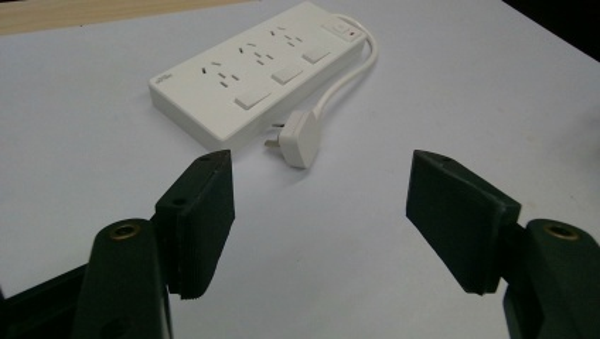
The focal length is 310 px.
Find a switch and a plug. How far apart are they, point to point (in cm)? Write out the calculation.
Switch: pixel (290, 72), depth ≈ 27.1 cm
Plug: pixel (299, 139), depth ≈ 22.2 cm
Offset across the image ≈ 6.4 cm
Depth offset = 27.1 - 22.2 = 4.9 cm
Total distance = √(offset across the image² + depth offset²) = √(6.4² + 4.9²) = 8.1 cm
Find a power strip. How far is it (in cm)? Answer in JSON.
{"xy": [225, 92], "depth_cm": 24.7}
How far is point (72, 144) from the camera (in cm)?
22.6
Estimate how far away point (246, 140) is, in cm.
24.8
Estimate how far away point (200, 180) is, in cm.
8.5
